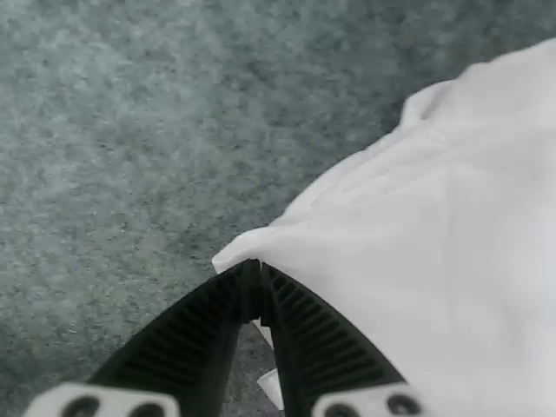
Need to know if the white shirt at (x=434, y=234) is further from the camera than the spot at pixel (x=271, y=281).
yes
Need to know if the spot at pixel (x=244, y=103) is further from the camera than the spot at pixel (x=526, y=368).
no
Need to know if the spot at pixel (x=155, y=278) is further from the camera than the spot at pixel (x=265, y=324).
yes
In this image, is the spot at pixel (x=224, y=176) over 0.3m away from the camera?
no
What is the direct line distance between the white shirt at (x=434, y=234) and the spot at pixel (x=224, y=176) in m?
0.076m
